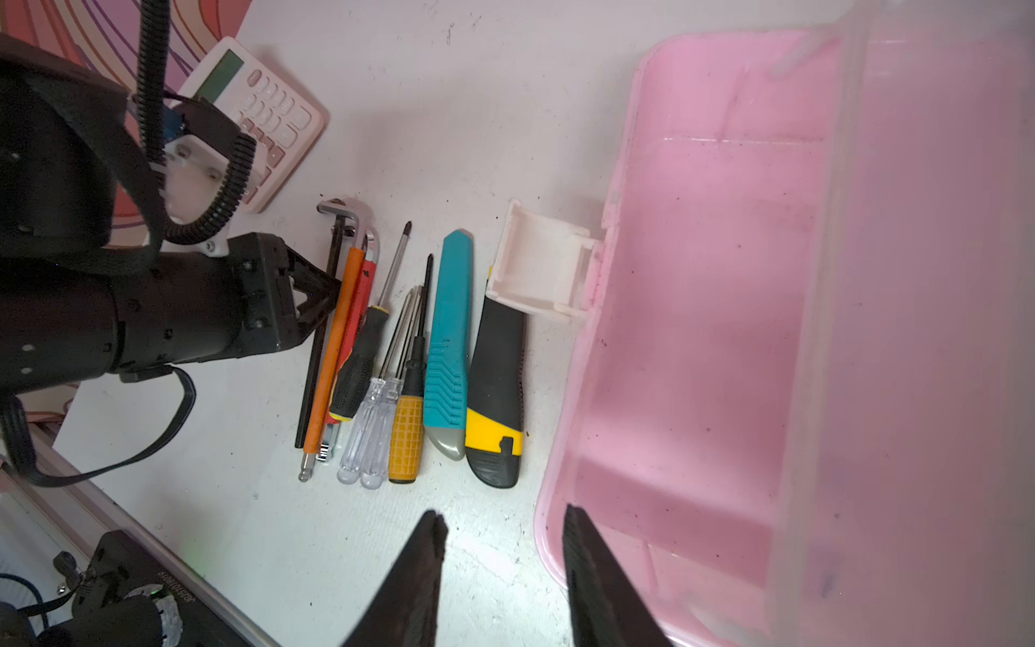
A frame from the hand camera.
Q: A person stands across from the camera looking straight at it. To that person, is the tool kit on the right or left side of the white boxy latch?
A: left
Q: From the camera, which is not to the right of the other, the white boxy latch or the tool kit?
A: the white boxy latch
